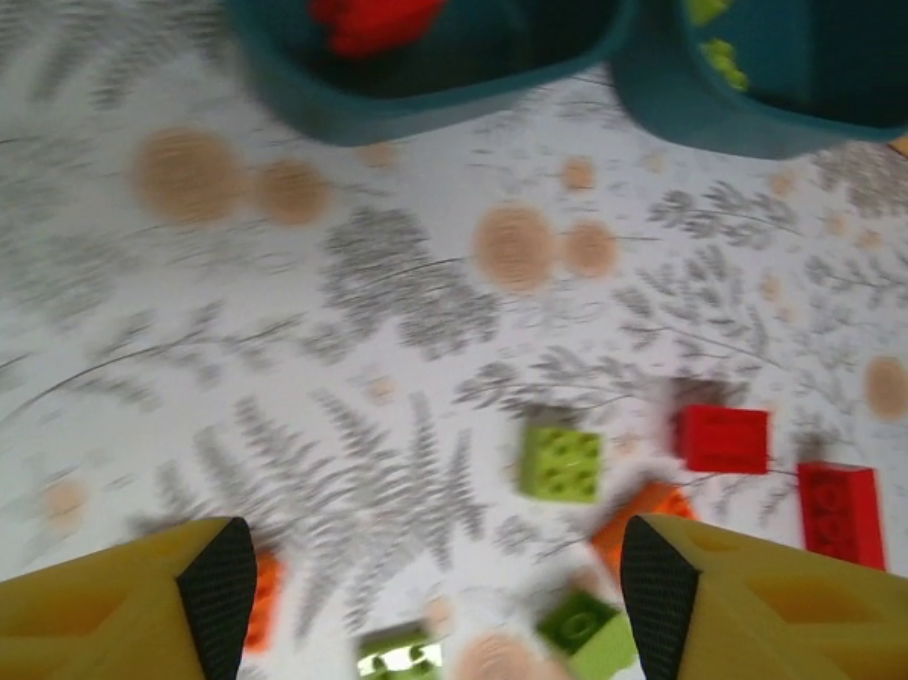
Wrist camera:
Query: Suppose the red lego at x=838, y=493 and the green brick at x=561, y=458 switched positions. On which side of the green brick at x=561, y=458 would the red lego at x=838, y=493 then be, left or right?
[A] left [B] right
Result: [A] left
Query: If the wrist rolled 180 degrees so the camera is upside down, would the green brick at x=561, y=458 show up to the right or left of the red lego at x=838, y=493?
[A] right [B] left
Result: [A] right
